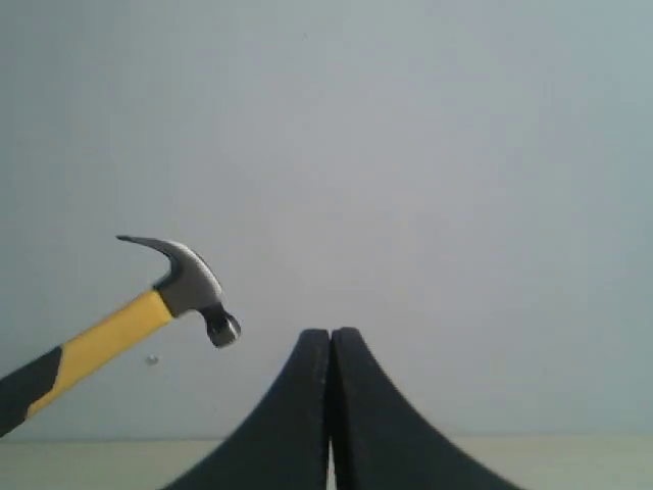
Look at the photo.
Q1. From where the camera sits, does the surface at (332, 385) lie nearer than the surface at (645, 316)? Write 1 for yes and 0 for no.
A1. 1

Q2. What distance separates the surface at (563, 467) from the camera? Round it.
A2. 23 in.

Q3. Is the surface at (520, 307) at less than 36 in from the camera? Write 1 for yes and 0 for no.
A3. 1

